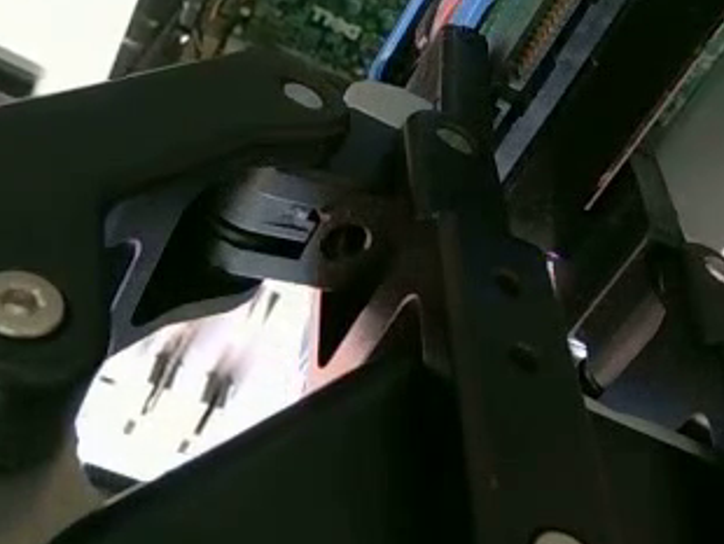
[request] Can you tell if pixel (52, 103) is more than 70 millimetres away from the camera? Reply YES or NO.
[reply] YES
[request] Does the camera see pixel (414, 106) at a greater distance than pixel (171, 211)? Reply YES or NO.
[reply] YES
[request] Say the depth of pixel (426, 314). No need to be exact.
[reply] Approximately 89 millimetres
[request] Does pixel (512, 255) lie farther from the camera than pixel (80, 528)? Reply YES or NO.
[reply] YES
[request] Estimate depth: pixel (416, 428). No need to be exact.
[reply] Approximately 81 millimetres
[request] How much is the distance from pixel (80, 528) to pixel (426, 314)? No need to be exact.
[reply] Approximately 37 millimetres
